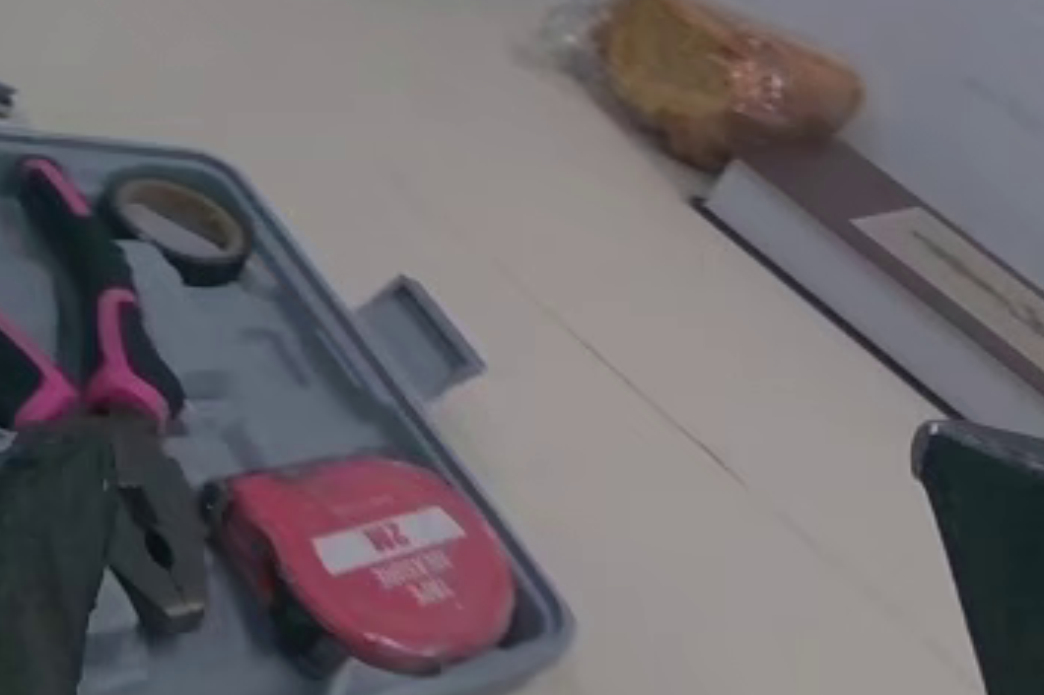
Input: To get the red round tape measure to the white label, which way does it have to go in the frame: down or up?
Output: up
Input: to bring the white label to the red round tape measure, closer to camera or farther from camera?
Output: closer
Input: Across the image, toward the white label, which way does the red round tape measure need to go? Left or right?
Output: right
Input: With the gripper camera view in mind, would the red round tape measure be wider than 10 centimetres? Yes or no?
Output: no
